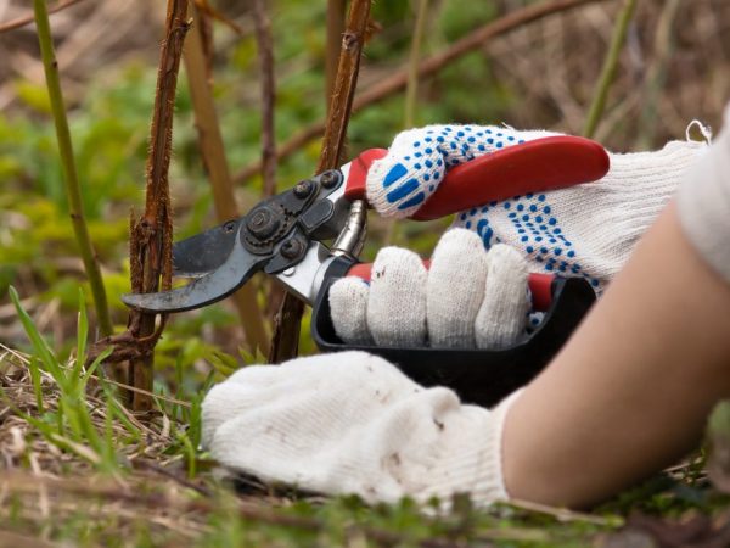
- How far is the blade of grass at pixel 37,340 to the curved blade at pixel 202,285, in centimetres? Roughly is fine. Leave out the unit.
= 8
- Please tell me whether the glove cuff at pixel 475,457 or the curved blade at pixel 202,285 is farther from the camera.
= curved blade
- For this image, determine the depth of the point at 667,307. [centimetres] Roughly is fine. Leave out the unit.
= 63
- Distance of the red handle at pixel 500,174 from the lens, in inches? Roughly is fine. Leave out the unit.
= 30
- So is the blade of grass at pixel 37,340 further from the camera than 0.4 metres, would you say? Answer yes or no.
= yes
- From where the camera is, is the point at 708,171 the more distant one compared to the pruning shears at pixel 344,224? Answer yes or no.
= no
